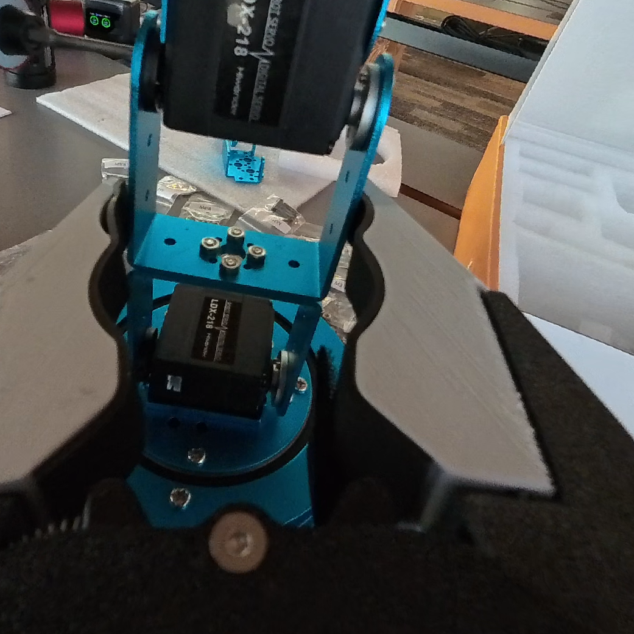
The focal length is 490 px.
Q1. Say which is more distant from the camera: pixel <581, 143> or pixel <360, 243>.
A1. pixel <581, 143>

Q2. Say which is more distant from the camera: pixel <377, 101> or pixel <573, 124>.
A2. pixel <573, 124>

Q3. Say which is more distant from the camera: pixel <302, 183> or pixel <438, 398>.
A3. pixel <302, 183>

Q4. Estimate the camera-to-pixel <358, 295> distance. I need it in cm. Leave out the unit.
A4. 10.9

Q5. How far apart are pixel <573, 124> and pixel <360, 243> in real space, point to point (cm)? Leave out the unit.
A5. 42.5

